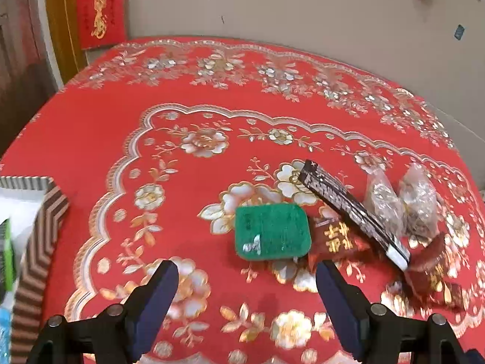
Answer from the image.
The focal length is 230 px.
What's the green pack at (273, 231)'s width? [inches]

About 2.1 inches

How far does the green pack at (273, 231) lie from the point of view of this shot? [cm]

About 16.1 centimetres

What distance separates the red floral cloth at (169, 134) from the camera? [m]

About 0.230 metres

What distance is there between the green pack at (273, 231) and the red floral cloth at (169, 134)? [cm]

About 15.5 centimetres

